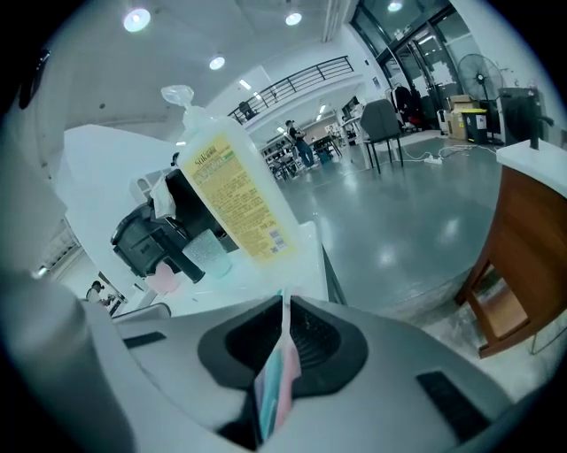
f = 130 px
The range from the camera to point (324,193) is 6 feet.
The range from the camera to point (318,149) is 12 feet.
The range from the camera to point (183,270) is 1 foot.
